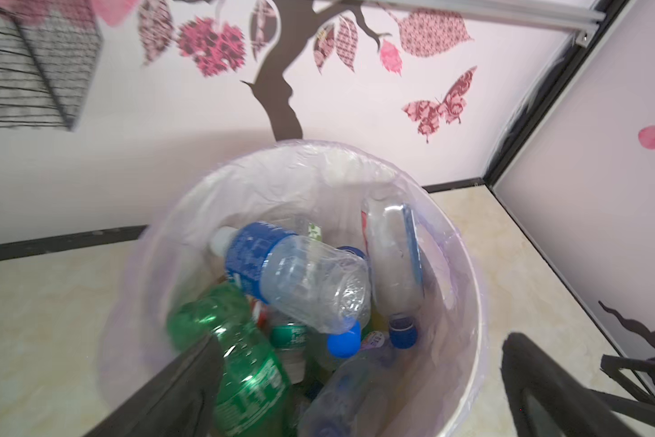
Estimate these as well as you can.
Question: how far left or right do the fingers have to go to be in line with the green bottle seen at [244, 373]
1: 3 inches left
2: 3 inches right
Answer: 1

Question: distance from camera to the green bottle seen at [244, 373]?
1: 9 inches
2: 5 inches
Answer: 1

